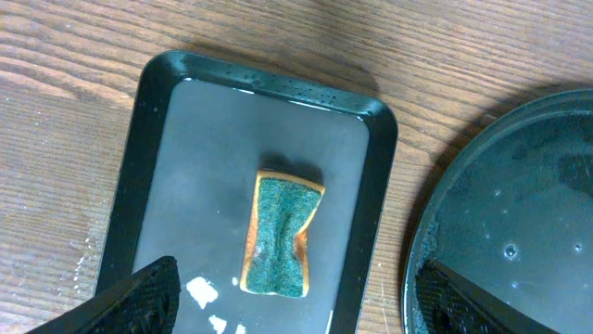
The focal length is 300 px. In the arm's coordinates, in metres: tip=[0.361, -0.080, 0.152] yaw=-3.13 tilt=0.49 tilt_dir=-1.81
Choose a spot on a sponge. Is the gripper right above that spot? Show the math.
Sponge: at (287, 195)
Where the gripper would land: (274, 215)
Error right in the image: about 0.009 m
Error up in the image: about 0.015 m
Image right, in the arm's axes = (cos(yaw), sin(yaw)) = (cos(-3.13), sin(-3.13)) = (-1.000, -0.012)
Image up, in the arm's axes = (-sin(yaw), cos(yaw)) = (0.012, -1.000)
Move = error right * image right + error up * image up = 0.009 * (-1.000, -0.012) + 0.015 * (0.012, -1.000) = (-0.009, -0.015) m
New position = tip + move = (0.361, -0.080) + (-0.009, -0.015) = (0.352, -0.095) m
Distance to move = sqrt((-0.009)^2 + (-0.015)^2) = 0.017 m
Lined up (within 0.02 m)? 0.017 < 0.02, so yes
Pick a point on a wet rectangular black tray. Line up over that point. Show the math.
Wet rectangular black tray: at (229, 120)
Where the gripper would land: (274, 215)
Error right in the image: about -0.036 m
Error up in the image: about 0.074 m
Image right, in the arm's axes = (cos(yaw), sin(yaw)) = (cos(-3.13), sin(-3.13)) = (-1.000, -0.012)
Image up, in the arm's axes = (-sin(yaw), cos(yaw)) = (0.012, -1.000)
Move = error right * image right + error up * image up = -0.036 * (-1.000, -0.012) + 0.074 * (0.012, -1.000) = (0.037, -0.074) m
New position = tip + move = (0.361, -0.080) + (0.037, -0.074) = (0.398, -0.154) m
Distance to move = sqrt(0.037^2 + (-0.074)^2) = 0.083 m
Lined up to begin with (within 0.02 m)? 0.083 >= 0.02, so no
